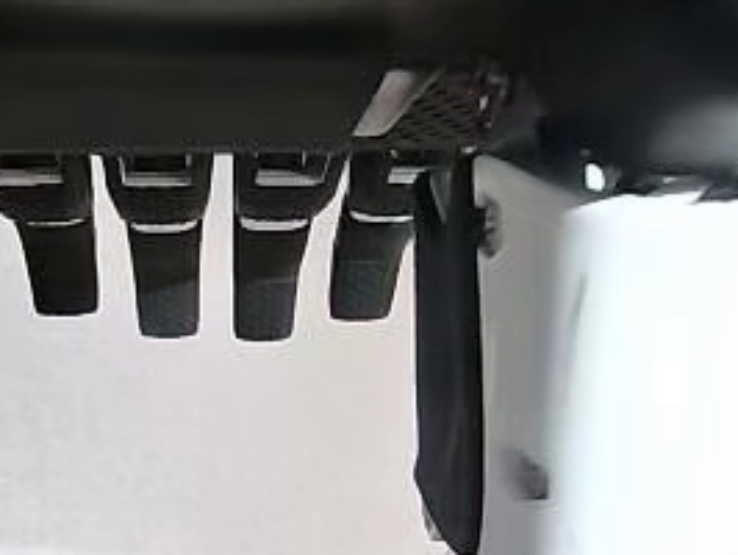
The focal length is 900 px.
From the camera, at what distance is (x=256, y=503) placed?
775mm

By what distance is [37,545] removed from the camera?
2.018ft

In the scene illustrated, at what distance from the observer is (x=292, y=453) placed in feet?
2.69

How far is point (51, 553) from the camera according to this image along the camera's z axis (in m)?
0.62

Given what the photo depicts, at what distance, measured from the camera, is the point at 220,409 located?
77.5cm

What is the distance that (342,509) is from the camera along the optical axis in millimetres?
847

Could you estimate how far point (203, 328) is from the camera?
2.582 ft

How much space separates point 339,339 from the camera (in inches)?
35.52

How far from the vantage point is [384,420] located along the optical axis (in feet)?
3.02
